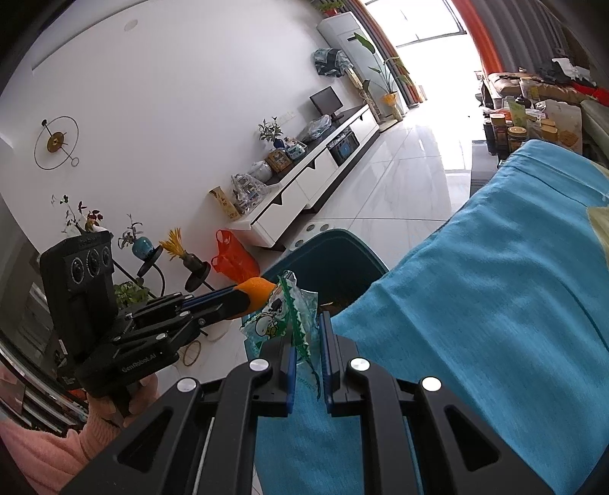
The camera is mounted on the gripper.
In camera coordinates, point <373, 218> has a depth of 1.41 metres.
Between point <145, 245> and point <424, 104>, the one lying at greater depth is point <424, 104>.
The estimated depth of point <373, 133> from the camera is 2.27 metres.
How much farther point <383, 205> is than point <312, 335> from the camera: 1.34 metres.
The 3D distance between point <424, 104> and point <383, 205> comes to 2.45 metres.
The distance from the camera to point <350, 103> is 2.41 metres.
